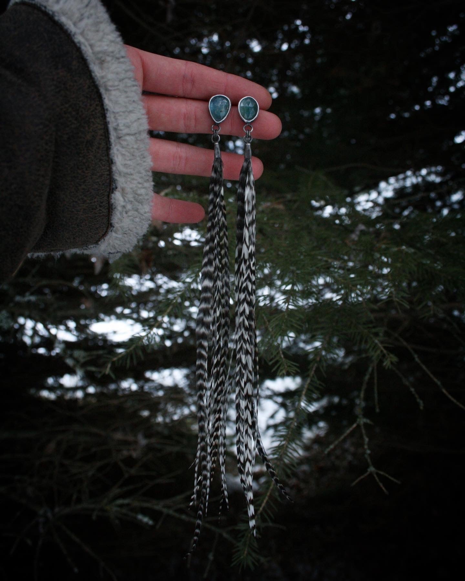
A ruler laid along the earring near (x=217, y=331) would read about 0.235m.
